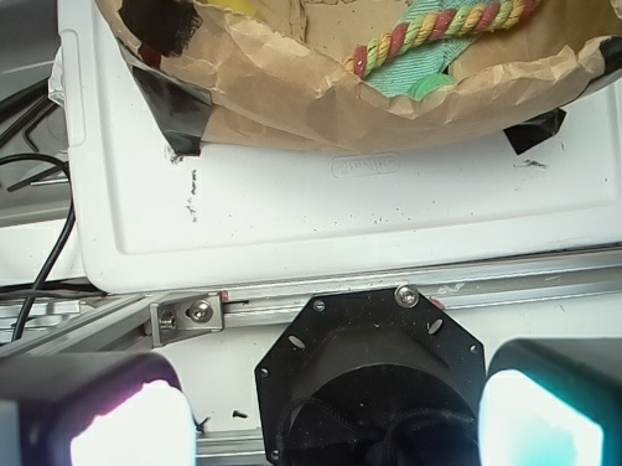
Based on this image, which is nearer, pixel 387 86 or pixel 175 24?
pixel 175 24

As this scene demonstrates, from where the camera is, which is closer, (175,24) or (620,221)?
(175,24)

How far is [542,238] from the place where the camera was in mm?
296

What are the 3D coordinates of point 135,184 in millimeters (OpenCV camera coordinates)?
(-138, -38, 321)

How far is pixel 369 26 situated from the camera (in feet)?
0.905

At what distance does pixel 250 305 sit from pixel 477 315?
17.7cm

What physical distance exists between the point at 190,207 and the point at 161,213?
23 mm

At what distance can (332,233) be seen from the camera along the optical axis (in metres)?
0.310

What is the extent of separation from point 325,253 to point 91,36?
0.834 ft

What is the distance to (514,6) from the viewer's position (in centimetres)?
25.4

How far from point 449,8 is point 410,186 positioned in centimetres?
12.2

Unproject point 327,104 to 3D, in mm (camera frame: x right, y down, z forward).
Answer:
(7, -56, 177)

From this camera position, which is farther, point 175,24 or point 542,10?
point 542,10

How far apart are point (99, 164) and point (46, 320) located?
14.6 centimetres

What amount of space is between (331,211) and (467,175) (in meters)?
0.105

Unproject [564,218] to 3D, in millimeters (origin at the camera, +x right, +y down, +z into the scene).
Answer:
(189, -11, 294)

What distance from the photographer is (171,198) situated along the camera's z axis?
319mm

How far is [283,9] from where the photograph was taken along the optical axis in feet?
0.897

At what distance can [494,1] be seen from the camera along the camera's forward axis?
0.838 ft

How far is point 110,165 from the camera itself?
0.322 m

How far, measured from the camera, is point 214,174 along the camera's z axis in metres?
0.316
